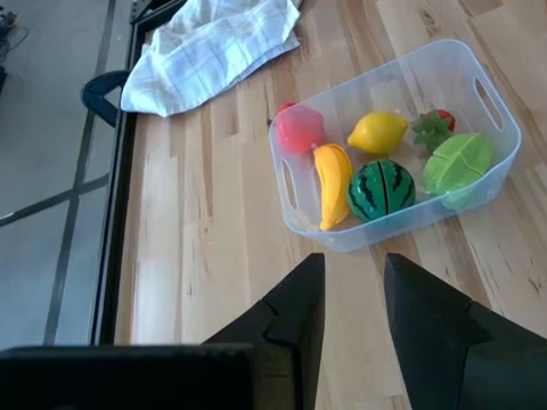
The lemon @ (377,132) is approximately 4.6 centimeters in width.
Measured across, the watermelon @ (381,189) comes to 5.9 centimeters.
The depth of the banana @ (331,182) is 35.2 centimeters.
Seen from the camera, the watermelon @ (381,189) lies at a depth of 32.6 centimeters.
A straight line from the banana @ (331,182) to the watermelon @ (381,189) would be 5.2 centimeters long.
